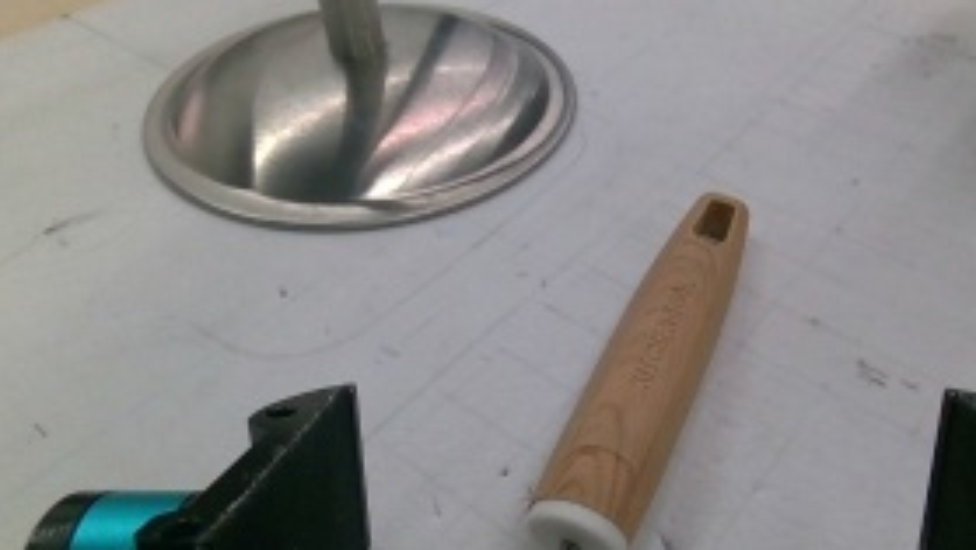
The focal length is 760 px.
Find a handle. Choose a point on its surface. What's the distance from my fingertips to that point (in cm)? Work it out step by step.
Where the fingertips would meet: pixel (635, 443), depth ≈ 11.4 cm
Handle: pixel (610, 460), depth ≈ 14.9 cm
Forward = object depth − fingertip depth = 14.9 − 11.4 = 3.5 cm
Right of the fingertips ≈ -0.2 cm
Down from the fingertips ≈ 0.6 cm
Distance = √(forward² + right² + down²) = √(3.5² + (-0.2)² + 0.6²) = 3.6 cm
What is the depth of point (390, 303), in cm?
20.5
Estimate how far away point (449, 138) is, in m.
0.246
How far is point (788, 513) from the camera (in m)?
0.166
